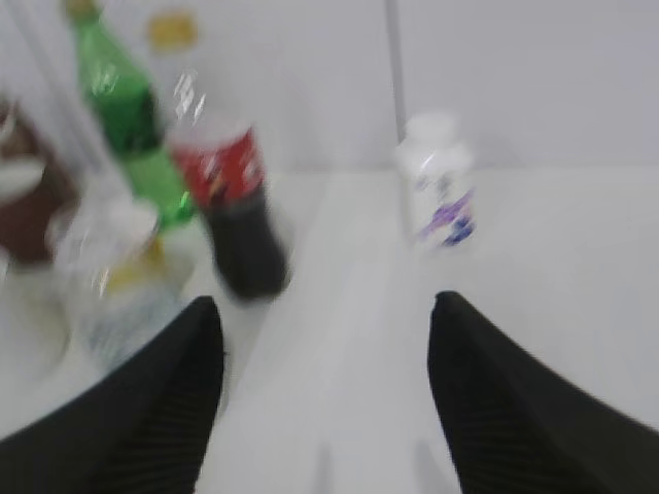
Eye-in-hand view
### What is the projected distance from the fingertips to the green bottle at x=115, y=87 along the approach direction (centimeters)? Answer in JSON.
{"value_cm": 34.5}

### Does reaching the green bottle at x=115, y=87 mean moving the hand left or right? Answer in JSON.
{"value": "left"}

